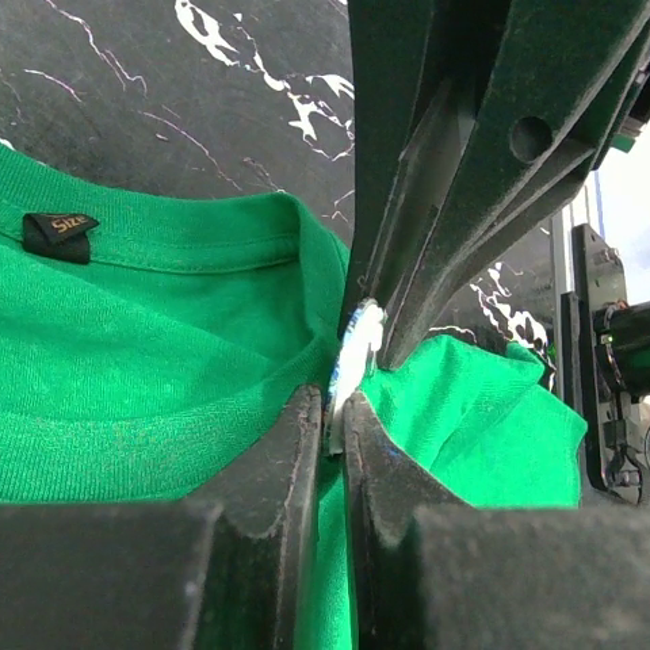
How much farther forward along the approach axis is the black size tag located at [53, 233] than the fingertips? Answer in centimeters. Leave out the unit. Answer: 3.2
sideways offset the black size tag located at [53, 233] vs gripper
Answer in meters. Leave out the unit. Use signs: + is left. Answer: 0.071
